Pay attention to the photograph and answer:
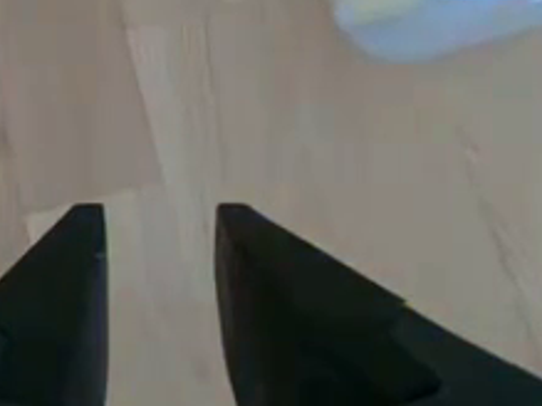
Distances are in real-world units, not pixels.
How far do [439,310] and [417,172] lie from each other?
0.04 m

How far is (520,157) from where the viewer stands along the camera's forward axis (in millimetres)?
279

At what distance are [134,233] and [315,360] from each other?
0.20 metres

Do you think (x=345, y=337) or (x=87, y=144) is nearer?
(x=345, y=337)

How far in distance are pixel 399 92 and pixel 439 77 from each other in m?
0.01

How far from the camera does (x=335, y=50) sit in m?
0.28

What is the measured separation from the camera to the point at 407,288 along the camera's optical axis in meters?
0.27

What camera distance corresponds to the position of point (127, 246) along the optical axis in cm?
26.3

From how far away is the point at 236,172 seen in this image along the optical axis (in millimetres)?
270

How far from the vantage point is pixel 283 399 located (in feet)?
0.28

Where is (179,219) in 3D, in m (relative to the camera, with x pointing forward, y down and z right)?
(0.266, 0.005, -0.031)

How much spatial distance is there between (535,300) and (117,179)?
13.7 centimetres

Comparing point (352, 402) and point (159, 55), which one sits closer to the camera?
point (352, 402)

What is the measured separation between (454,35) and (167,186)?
0.10 meters

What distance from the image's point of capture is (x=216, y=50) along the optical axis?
0.896 ft

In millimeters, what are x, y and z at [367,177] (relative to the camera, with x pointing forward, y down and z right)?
(274, -9, 30)

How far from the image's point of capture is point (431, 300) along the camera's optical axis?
0.892ft

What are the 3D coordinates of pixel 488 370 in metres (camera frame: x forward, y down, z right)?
(0.069, 0.013, 0.016)

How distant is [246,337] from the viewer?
0.313 feet

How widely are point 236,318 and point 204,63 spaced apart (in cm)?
18.4
